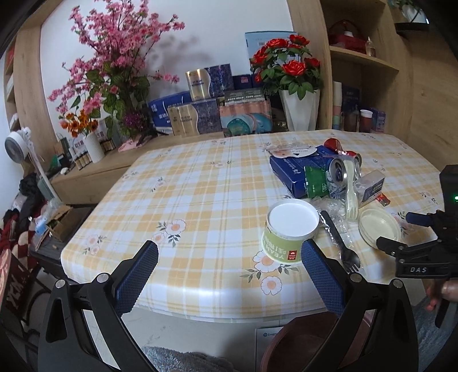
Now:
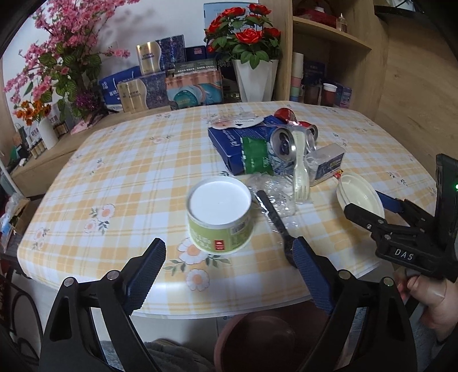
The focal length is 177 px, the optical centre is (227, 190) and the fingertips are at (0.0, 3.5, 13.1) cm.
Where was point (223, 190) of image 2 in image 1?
[296, 210]
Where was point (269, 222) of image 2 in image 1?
[331, 236]
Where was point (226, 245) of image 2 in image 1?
[297, 256]
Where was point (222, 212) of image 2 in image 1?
[297, 227]
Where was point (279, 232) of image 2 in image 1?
[338, 245]
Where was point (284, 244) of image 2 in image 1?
[342, 255]
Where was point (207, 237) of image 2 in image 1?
[284, 248]
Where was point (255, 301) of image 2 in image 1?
[318, 303]
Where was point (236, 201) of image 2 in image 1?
[307, 219]
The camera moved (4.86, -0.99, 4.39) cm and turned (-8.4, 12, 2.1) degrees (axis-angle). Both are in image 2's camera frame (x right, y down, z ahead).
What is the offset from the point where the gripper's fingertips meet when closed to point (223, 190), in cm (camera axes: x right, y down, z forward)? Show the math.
Same point in image 1: (296, 210)
Lens distortion: too large to triangulate
Depth: about 19.9 cm
Right of the camera = (x - centre x) * depth / focal length = (223 - 227) * 19.9 / 177 = -0.4 cm
Down from the camera = (y - centre y) * depth / focal length = (190 - 190) * 19.9 / 177 = 0.0 cm
Offset = (right, down, depth) - fingertips = (-0.4, 0.0, 19.9) - (0.0, 3.5, 13.1) = (-0.4, -3.5, 6.8) cm
Is that point where the fingertips would close? no
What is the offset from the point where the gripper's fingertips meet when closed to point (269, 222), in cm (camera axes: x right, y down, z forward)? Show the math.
Same point in image 1: (331, 236)
Lens distortion: too large to triangulate
Depth: about 22.3 cm
Right of the camera: about 5.5 cm
Down from the camera: about 4.2 cm
Offset = (right, down, depth) - fingertips = (5.5, 4.2, 22.3) - (0.0, 3.5, 13.1) = (5.5, 0.7, 9.2) cm
Is that point where the fingertips would close? no
